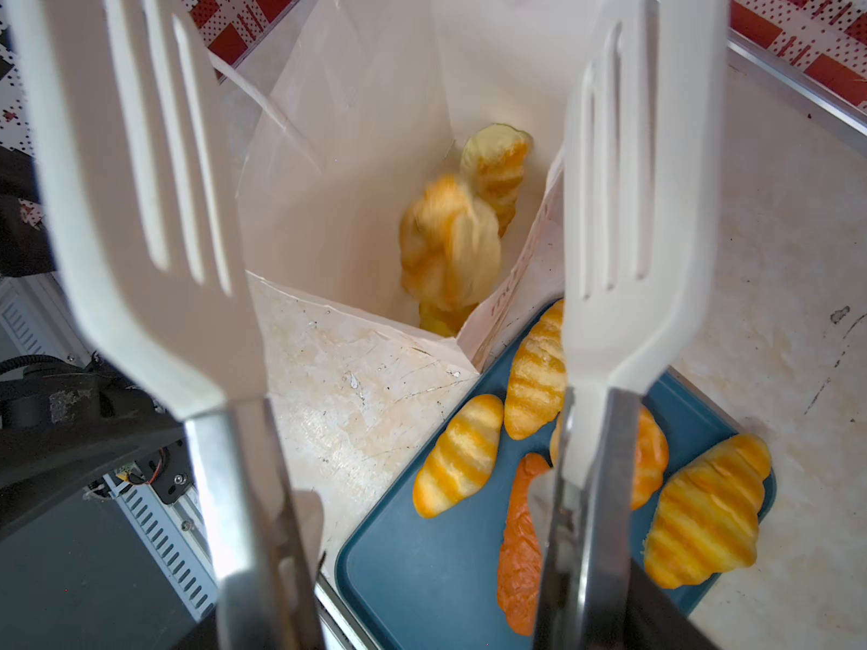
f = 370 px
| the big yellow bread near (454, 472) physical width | 5.9 centimetres. |
